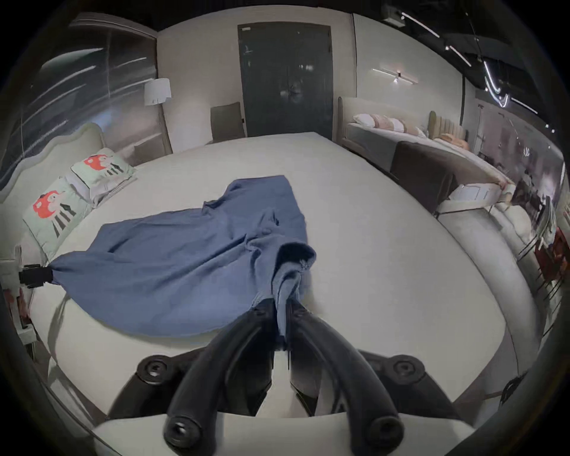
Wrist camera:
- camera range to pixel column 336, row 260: 25 centimetres
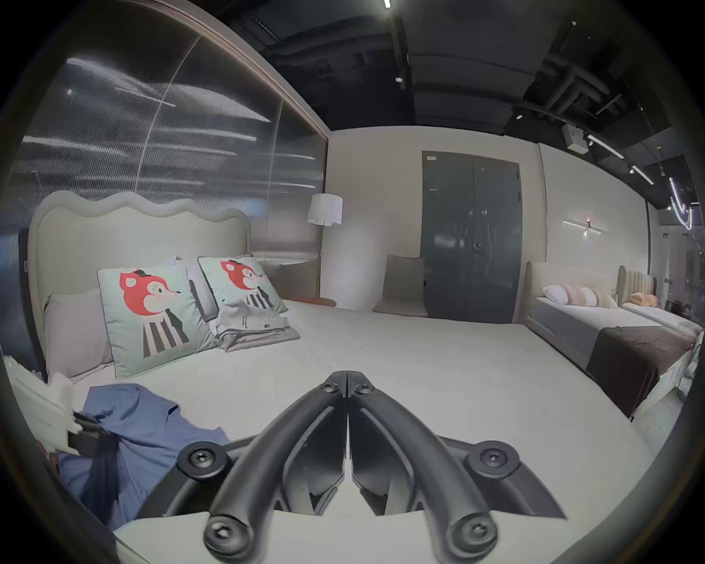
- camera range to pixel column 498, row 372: 55 centimetres
